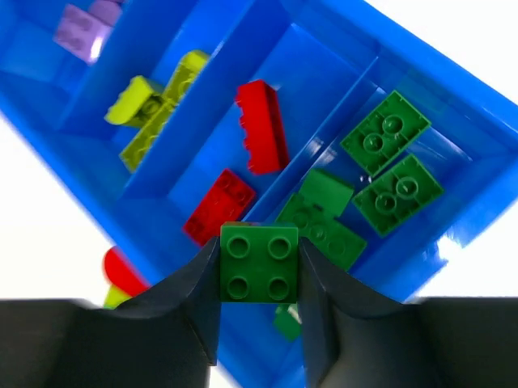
If a card slides sideways across the lens and the purple brick near (82,34) is still visible after the green brick near (394,124) is hidden, which side did the card come from, left or right?

Right

Suppose the purple brick near (82,34) was accidentally set down in the green brick near (394,124)'s spot. To return it, should it go right or left in this view?

Left

